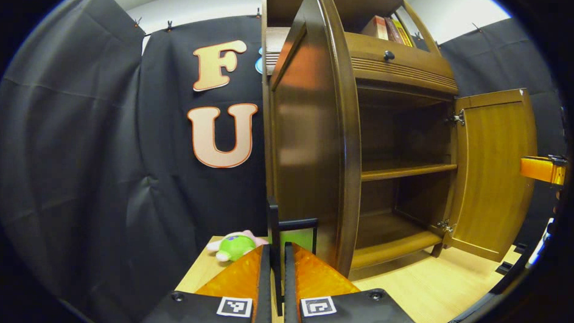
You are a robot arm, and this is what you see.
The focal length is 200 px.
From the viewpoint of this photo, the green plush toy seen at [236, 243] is 615mm away.
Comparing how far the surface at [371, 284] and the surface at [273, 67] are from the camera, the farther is the surface at [371, 284].
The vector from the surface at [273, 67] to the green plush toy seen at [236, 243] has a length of 624mm.
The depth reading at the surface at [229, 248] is 597mm.
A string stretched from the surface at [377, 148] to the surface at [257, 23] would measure 1012mm.
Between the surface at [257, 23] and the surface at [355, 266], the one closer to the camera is the surface at [355, 266].
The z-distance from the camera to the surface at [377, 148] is 731mm.
